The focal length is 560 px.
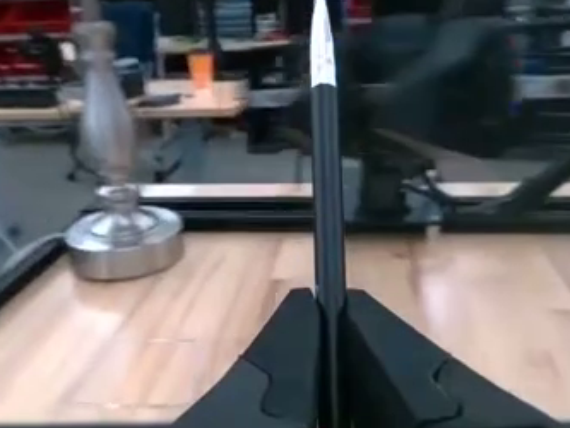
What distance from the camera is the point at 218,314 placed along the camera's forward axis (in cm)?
48.9

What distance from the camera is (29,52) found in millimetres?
2779

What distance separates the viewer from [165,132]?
109.73 inches

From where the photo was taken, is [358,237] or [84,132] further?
[358,237]

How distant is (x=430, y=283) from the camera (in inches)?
20.53

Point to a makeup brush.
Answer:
(326,166)

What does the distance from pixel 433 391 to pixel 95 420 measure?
13.97 inches

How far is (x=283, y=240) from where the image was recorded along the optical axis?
0.63 m

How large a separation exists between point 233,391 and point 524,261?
21.54 inches

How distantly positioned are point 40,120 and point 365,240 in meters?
1.75

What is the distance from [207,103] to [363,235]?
142.6 cm

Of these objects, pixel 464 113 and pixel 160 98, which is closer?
pixel 464 113

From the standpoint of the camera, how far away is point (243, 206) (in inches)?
27.47

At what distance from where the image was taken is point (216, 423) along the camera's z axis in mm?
58

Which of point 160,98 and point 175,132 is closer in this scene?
point 160,98

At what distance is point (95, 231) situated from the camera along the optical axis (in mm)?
584

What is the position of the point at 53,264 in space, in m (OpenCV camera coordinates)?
(-0.250, 0.055, 0.595)

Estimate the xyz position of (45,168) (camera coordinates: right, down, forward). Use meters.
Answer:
(-1.756, -0.331, 4.034)
